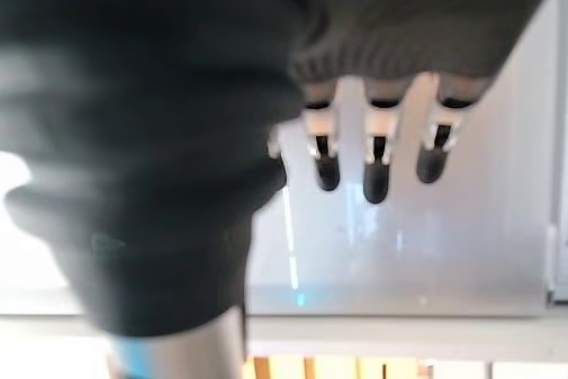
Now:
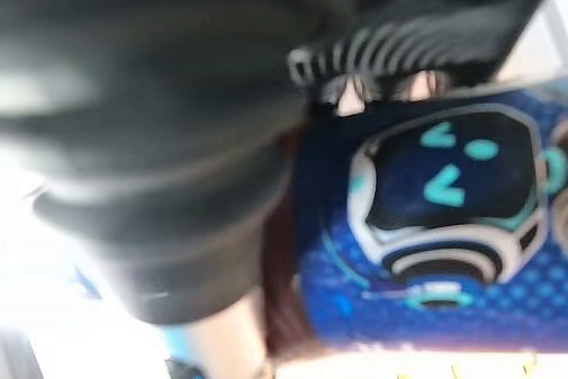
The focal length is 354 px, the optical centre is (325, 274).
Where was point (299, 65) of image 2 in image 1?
on the gripper
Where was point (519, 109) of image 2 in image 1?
moved
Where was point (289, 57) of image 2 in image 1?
on the gripper
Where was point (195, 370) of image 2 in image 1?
on the gripper
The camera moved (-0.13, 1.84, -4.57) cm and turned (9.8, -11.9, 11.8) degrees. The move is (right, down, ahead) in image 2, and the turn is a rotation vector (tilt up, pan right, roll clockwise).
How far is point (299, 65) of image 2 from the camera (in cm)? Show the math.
In image 1: it moves with the camera, so can't triangulate
Estimated depth ≈ 6.1 cm
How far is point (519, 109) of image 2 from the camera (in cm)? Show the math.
In image 1: it moved, so can't triangulate
Estimated depth ≈ 6.6 cm
